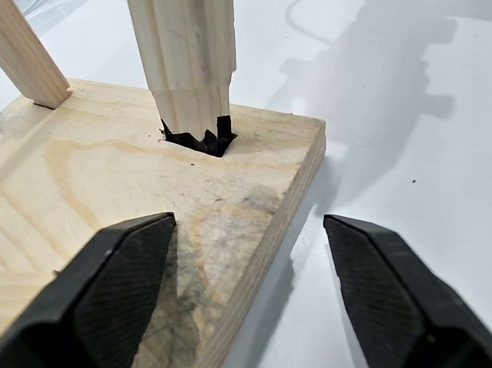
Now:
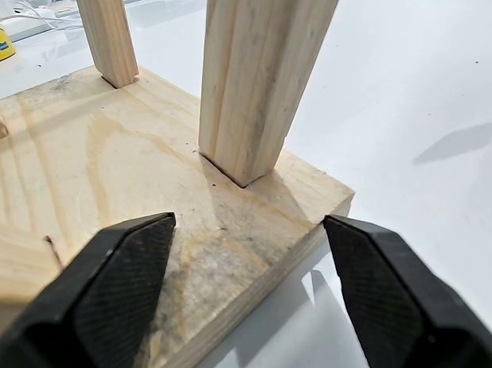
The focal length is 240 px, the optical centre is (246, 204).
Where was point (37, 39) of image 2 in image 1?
out of view
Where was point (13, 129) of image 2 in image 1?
out of view
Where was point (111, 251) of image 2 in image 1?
on the gripper
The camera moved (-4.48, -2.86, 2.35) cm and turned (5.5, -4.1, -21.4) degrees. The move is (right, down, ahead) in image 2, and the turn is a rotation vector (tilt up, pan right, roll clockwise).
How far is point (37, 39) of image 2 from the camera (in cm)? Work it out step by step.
In image 1: out of view, so can't triangulate
Depth by eye ≈ 37.6 cm
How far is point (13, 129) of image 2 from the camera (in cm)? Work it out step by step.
In image 1: out of view, so can't triangulate
Depth by eye ≈ 15.3 cm
